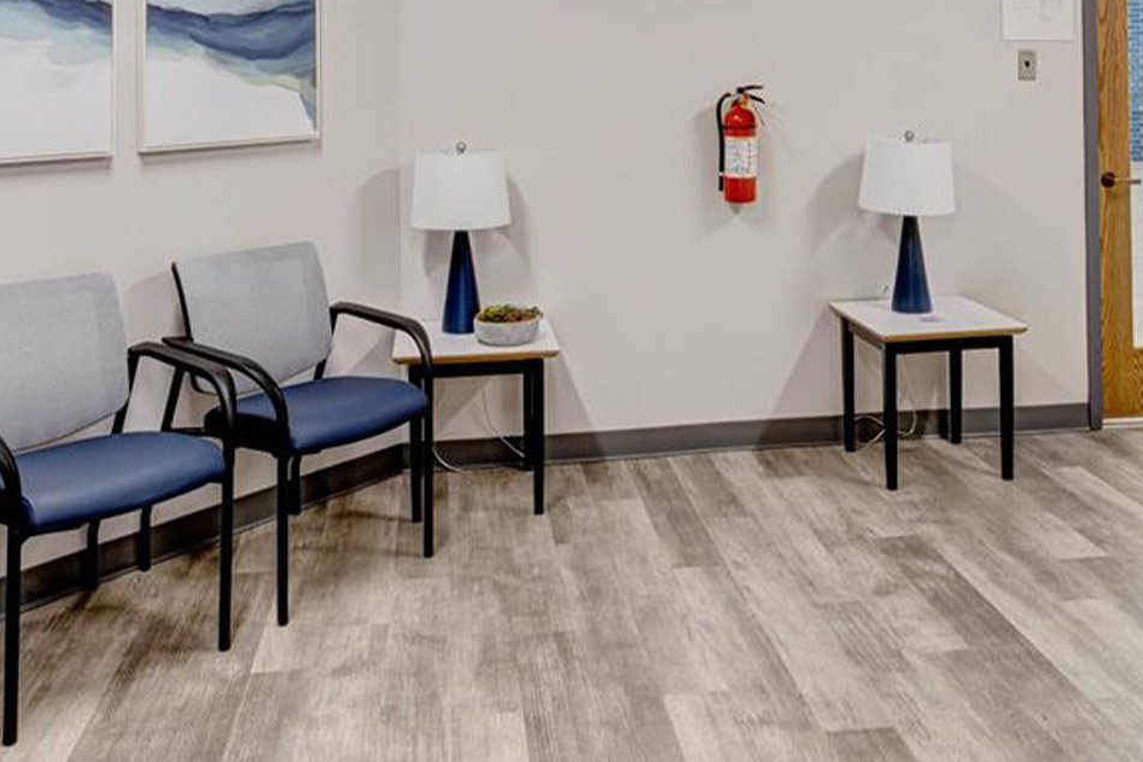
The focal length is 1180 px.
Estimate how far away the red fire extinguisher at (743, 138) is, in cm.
317.6
